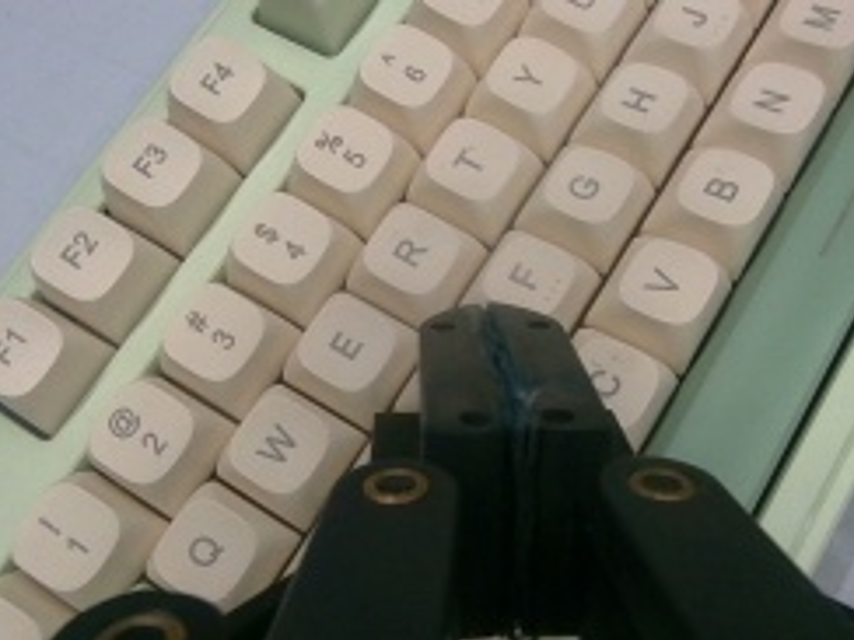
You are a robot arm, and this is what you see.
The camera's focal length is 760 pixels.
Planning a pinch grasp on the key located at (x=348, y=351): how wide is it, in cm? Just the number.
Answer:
1.7
